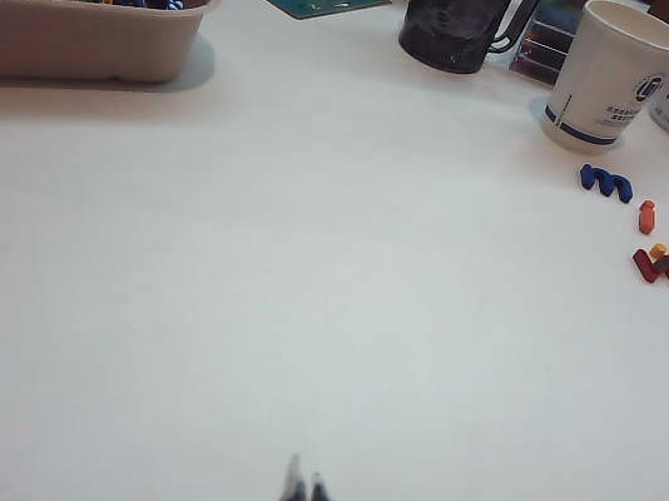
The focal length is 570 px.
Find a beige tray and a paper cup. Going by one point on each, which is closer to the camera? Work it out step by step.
Beige tray: pixel (5, 35), depth ≈ 26.9 cm
Paper cup: pixel (623, 53), depth ≈ 35.6 cm
Compare the depths: 26.9 < 35.6
Closer: beige tray
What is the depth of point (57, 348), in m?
0.195
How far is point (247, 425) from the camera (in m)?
0.194
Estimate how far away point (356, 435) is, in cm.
20.3
